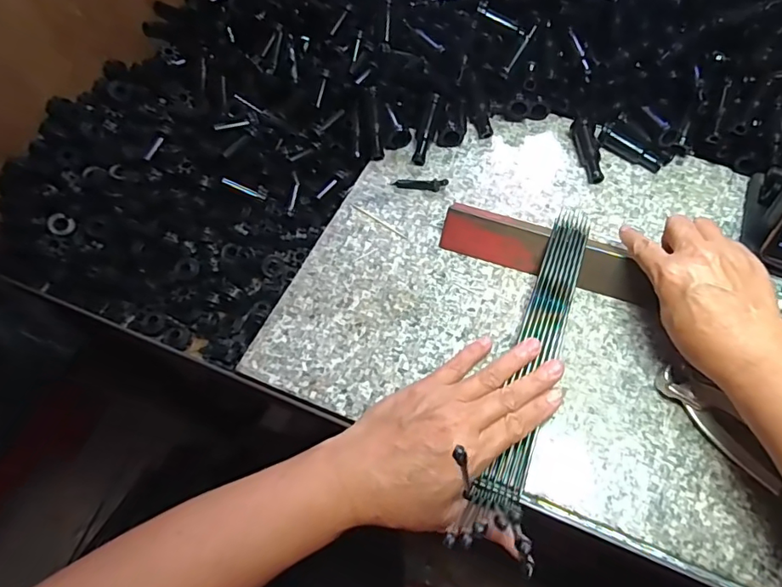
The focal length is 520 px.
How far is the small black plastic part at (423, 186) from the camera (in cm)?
48.1
